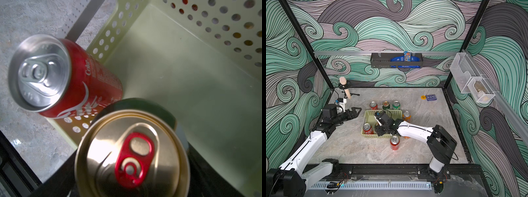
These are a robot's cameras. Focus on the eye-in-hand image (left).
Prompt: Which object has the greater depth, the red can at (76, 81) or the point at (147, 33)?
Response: the point at (147, 33)

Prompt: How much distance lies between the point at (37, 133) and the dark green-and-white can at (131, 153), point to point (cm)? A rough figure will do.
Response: 23 cm

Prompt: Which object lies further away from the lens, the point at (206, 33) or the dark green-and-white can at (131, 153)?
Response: the point at (206, 33)

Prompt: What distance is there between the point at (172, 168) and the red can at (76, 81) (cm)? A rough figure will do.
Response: 8 cm

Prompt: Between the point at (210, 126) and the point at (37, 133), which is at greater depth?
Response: the point at (37, 133)

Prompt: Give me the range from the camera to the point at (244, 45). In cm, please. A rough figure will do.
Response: 13 cm

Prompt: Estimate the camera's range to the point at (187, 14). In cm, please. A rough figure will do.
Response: 15 cm

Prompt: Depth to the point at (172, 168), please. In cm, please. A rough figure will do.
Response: 6 cm

